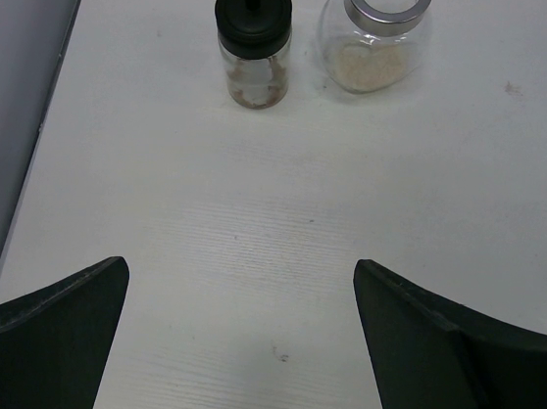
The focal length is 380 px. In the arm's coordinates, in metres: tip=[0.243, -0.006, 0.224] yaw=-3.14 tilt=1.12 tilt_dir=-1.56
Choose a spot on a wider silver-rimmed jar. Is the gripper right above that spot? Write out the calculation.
Wider silver-rimmed jar: pixel (372, 27)
Spot straight below the gripper: (254, 294)
Gap right in the image ≈ 0.097 m
Gap up in the image ≈ 0.206 m
Image right, in the arm's axes = (cos(yaw), sin(yaw)) = (cos(-3.14), sin(-3.14)) = (-1.000, -0.002)
Image up, in the arm's axes = (-sin(yaw), cos(yaw)) = (0.002, -1.000)
Move = gap right × image right + gap up × image up = 0.097 × (-1.000, -0.002) + 0.206 × (0.002, -1.000) = (-0.097, -0.206) m
Target = tip + move = (0.243, -0.006) + (-0.097, -0.206) = (0.146, -0.212) m
Length of the move = √((-0.097)² + (-0.206)²) = 0.228 m
Lined up (within 0.02 m)? 0.228 ≥ 0.02, so no
